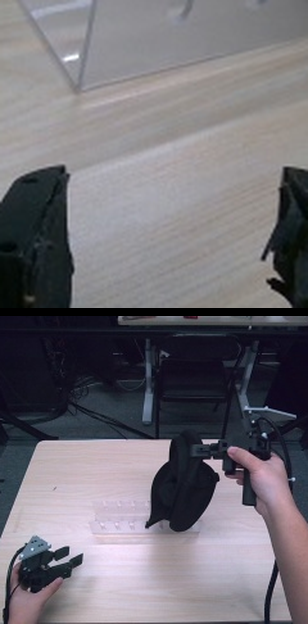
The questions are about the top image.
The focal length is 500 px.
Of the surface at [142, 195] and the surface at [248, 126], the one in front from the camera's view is the surface at [142, 195].
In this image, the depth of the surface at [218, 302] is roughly 156 mm.
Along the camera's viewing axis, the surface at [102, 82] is 199 mm out.
